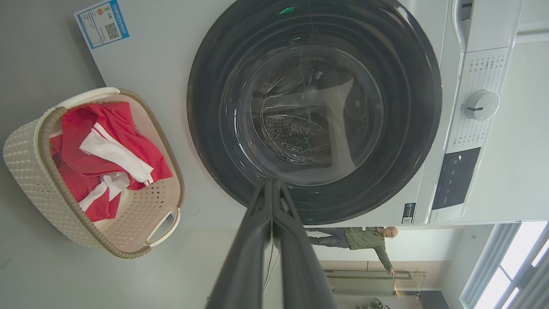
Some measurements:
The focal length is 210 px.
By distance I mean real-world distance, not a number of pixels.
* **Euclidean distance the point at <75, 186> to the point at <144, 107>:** 15.2cm.
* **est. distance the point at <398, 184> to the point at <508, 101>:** 20.2cm.
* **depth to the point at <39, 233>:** 32.5cm.
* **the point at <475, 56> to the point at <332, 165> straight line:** 25.5cm.
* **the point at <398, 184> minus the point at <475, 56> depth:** 8.9cm.
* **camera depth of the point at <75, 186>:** 29.9cm.
